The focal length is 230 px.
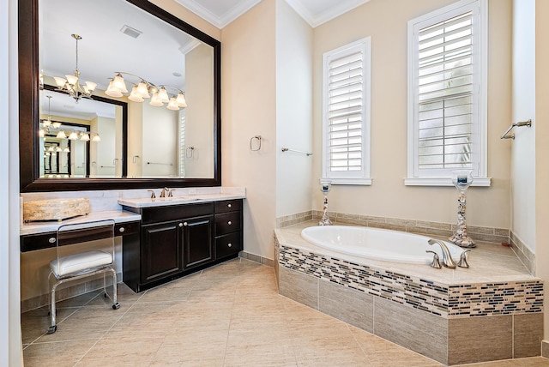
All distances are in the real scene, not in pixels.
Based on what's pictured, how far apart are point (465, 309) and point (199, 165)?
279 cm

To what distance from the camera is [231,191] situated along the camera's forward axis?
10.0 ft

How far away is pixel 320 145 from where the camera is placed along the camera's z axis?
10.2 ft

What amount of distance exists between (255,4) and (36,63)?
7.26 ft

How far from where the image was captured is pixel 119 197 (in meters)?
2.26

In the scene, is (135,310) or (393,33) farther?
(393,33)

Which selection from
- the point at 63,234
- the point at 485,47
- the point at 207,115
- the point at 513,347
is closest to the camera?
the point at 513,347

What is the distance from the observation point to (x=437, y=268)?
148 centimetres

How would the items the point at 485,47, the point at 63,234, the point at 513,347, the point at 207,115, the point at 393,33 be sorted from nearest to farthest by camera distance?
the point at 513,347 < the point at 63,234 < the point at 485,47 < the point at 393,33 < the point at 207,115

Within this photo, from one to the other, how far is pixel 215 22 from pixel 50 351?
359cm

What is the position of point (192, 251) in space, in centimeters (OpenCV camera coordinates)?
(-85, 71, 243)

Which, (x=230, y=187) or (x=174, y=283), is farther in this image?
(x=230, y=187)

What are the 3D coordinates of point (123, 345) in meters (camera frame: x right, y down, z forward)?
(-0.94, 1.00, 1.45)

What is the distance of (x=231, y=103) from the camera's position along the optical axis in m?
3.07

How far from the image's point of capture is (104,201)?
7.08 ft

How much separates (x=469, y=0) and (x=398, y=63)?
0.69m

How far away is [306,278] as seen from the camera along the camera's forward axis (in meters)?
1.90

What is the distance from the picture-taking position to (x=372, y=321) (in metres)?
1.55

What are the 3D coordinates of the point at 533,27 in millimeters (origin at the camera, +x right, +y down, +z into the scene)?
(1565, -939, 1410)

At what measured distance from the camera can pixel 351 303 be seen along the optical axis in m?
1.65

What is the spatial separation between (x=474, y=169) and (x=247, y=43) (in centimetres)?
278

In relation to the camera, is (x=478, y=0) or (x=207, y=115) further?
(x=207, y=115)

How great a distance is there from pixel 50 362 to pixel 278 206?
2024 mm
